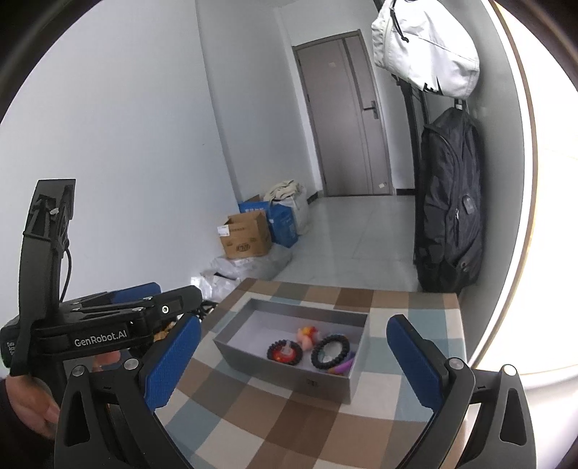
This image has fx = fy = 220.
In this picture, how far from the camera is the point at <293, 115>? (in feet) around 6.9 feet
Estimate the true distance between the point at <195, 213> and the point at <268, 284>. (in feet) around 3.0 feet
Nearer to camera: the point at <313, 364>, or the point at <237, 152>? the point at <313, 364>
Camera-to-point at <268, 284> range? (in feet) around 1.6 feet
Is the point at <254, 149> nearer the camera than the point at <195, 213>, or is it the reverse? the point at <195, 213>
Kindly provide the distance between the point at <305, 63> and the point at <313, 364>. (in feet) around 9.4 feet
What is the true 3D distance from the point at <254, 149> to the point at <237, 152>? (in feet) around 0.7 feet
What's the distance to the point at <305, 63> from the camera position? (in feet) around 6.3 feet
